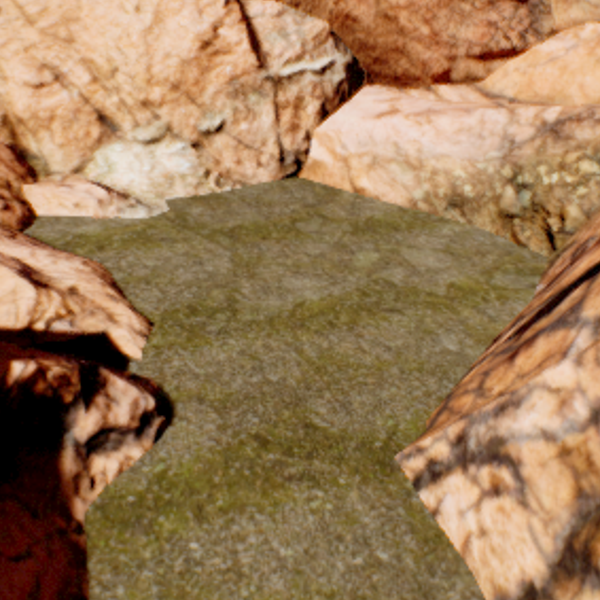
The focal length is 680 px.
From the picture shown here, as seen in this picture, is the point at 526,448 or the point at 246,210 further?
the point at 246,210

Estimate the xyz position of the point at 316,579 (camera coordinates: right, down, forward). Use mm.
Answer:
(171, 2662, 6688)

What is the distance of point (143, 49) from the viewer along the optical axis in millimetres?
14759

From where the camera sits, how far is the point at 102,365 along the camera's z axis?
29.8ft

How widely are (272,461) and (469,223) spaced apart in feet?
28.7

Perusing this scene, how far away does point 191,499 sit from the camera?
288 inches

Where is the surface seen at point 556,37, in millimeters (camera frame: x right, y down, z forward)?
(6985, -7177, 17829)

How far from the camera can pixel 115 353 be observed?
9.38 metres

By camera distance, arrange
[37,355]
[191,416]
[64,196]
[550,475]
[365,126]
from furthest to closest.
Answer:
[365,126] → [64,196] → [191,416] → [37,355] → [550,475]

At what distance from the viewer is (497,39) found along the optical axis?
17.5 meters

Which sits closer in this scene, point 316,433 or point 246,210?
point 316,433

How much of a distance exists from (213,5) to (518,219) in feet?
28.0

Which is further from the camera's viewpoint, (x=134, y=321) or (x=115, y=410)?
(x=134, y=321)

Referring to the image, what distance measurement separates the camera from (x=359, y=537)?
7180 millimetres

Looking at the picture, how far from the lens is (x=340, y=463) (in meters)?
8.08

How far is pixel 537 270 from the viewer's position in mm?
13025

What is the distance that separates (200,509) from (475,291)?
22.5 ft

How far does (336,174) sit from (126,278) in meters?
6.65

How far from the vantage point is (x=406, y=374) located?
986 centimetres

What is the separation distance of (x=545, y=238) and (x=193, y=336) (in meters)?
7.67

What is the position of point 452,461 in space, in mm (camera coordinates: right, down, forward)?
(1697, 1762, 7586)

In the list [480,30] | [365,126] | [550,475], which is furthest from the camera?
[480,30]

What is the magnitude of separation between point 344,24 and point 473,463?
1310 cm
